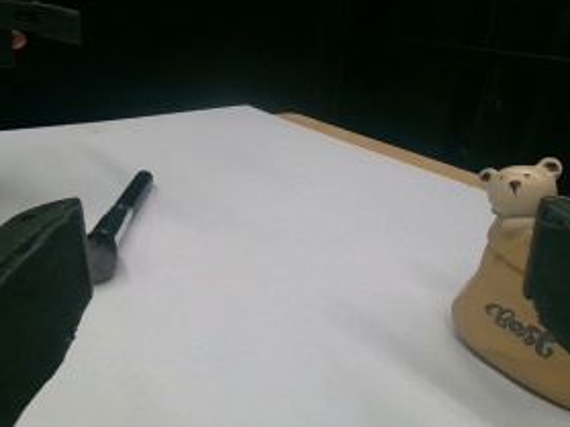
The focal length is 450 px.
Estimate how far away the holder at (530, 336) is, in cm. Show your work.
Actual size ≈ 11.0 cm
Opposite edges: (491, 167), (540, 395)
Size in the image = √((540 - 491)² + (395 - 167)²) = 233 px
Distance from the camera = focal length × actual size / size in the image = 450 × 11.0 / 233 = 21.2 cm
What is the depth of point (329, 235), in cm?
34.8
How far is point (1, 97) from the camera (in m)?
1.10
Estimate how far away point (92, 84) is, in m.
1.23
